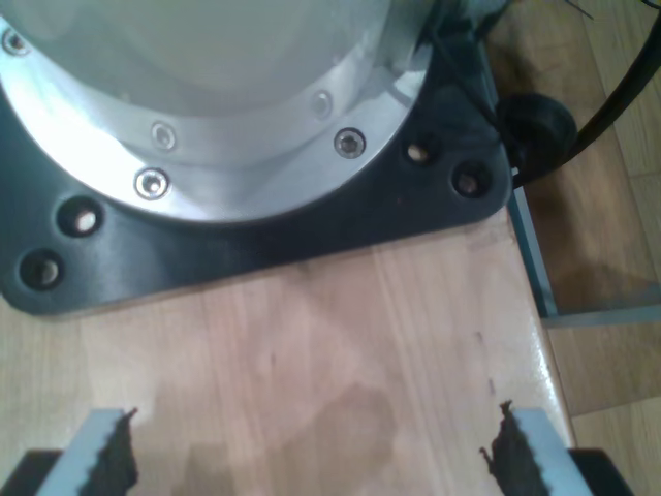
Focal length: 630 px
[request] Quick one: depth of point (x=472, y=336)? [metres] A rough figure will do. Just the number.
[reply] 0.18
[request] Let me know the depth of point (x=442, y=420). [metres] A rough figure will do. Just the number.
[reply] 0.18
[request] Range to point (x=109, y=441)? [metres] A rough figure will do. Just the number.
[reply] 0.11
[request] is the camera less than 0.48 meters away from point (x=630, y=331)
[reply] No
